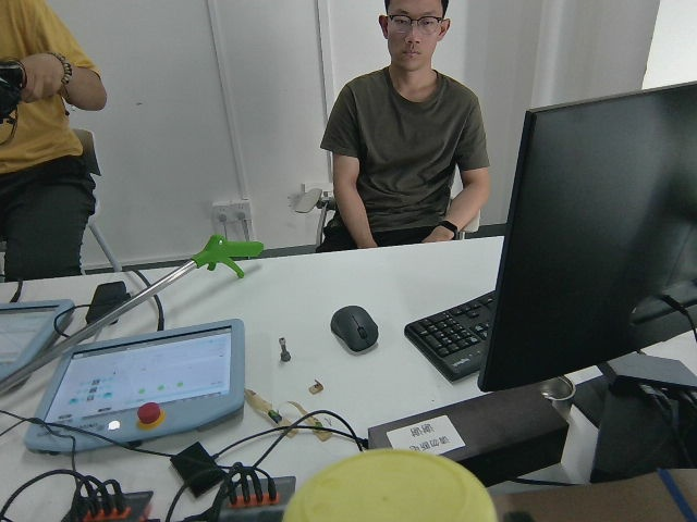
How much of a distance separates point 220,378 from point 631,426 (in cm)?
55.9

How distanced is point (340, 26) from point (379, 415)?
68.86 inches

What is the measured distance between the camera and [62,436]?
26.60 inches

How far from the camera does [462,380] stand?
0.764 m

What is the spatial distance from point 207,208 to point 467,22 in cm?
140.0

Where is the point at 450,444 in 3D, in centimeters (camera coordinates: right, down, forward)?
(11.6, 21.4, 58.2)

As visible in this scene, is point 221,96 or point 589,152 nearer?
point 589,152

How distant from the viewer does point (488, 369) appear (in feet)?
1.758

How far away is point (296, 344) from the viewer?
86.1 cm

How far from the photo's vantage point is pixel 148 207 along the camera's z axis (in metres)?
2.342

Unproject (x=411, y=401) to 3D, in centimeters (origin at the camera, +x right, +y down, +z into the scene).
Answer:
(8.9, 20.8, 73.3)

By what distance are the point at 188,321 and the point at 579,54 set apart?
163.2 cm

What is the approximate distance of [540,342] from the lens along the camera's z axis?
0.531m

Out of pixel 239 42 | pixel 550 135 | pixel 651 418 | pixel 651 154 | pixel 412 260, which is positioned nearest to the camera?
pixel 550 135

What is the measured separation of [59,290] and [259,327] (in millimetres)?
468

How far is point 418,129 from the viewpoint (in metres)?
1.525

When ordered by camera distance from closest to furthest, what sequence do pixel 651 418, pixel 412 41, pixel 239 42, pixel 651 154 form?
pixel 651 154
pixel 651 418
pixel 412 41
pixel 239 42

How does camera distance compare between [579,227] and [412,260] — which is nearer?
[579,227]

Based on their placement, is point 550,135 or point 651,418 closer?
point 550,135

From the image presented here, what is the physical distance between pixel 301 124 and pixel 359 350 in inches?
62.23

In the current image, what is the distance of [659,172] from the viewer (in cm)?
45.3

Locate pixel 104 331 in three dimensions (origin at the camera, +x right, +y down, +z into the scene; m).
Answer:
(-0.450, 0.132, 0.921)

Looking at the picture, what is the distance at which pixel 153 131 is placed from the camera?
7.112 feet
